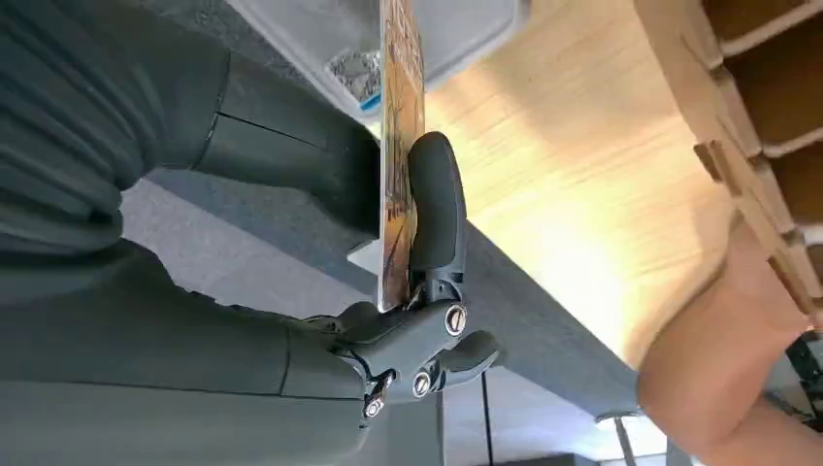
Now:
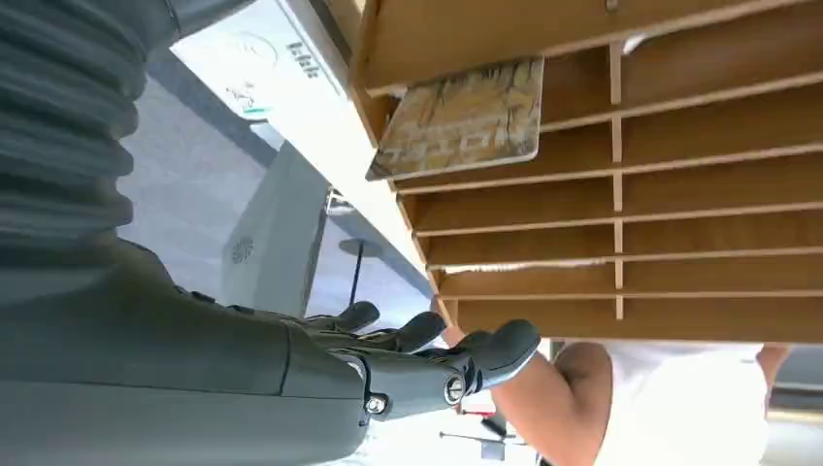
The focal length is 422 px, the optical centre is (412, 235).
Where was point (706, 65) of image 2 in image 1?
out of view
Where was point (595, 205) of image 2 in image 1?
out of view
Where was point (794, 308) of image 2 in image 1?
out of view
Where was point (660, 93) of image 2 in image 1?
out of view
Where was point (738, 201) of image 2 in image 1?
out of view
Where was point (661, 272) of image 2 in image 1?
out of view
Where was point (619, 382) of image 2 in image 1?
out of view
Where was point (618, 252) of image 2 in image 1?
out of view
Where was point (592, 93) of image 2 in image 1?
out of view
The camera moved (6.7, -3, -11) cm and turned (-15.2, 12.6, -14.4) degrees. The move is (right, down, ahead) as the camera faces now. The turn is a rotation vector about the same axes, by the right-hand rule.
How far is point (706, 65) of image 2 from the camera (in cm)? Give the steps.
Match in image 1: out of view, so can't triangulate
Depth by eye ≈ 14.7 cm
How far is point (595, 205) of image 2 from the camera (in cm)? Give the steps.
Match in image 1: out of view, so can't triangulate
Depth by eye ≈ 19.1 cm
